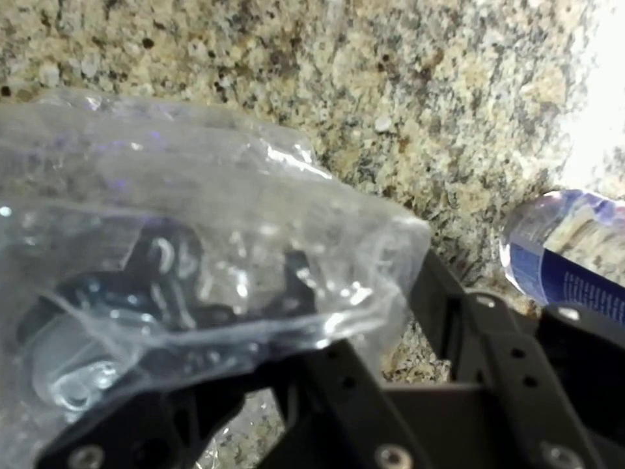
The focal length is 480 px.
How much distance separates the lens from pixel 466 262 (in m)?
0.305

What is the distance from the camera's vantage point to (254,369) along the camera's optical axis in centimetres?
11.7

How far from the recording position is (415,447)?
0.072 metres

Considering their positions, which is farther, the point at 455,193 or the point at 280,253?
the point at 455,193

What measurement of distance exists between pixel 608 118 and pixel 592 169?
3.0 centimetres

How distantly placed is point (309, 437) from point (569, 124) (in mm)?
276

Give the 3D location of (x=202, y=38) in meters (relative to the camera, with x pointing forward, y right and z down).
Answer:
(0.238, -0.056, -0.099)

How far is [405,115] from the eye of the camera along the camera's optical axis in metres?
0.269

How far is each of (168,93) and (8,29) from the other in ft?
0.259

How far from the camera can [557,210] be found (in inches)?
10.80

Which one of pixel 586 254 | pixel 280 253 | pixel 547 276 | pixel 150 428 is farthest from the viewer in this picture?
pixel 547 276

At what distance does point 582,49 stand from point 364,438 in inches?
11.23

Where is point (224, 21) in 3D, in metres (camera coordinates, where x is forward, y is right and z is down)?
(0.237, -0.044, -0.107)

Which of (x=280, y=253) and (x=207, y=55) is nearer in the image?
(x=280, y=253)

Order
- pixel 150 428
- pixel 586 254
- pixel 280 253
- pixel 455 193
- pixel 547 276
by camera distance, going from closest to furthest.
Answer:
pixel 150 428, pixel 280 253, pixel 586 254, pixel 547 276, pixel 455 193

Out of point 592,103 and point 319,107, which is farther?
point 592,103

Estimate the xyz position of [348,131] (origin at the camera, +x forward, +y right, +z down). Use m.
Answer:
(0.265, 0.019, -0.057)

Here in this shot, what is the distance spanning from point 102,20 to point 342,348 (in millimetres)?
210

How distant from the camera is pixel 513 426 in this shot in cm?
7.8

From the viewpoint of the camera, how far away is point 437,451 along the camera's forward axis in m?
0.082

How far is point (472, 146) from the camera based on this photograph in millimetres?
283

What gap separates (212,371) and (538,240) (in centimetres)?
21.7

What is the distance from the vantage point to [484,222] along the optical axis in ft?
0.984
